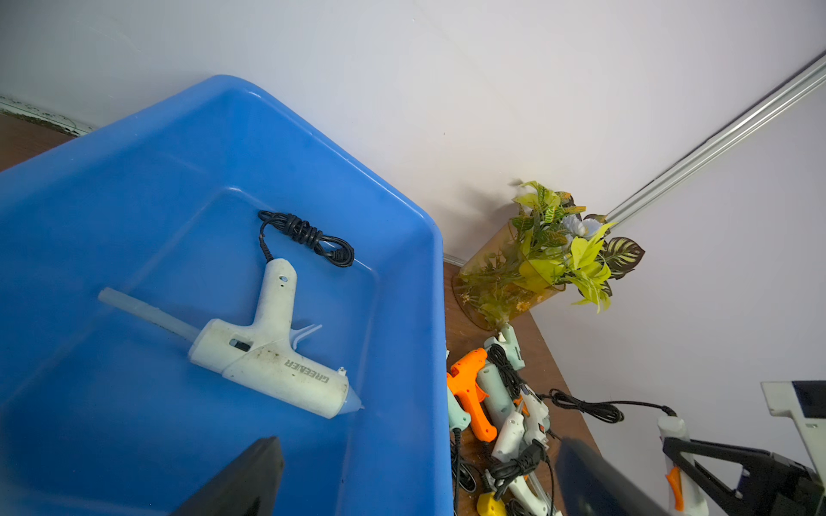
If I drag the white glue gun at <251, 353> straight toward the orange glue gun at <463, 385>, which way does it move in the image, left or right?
Right
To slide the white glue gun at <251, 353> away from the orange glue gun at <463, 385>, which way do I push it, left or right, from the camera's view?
Left
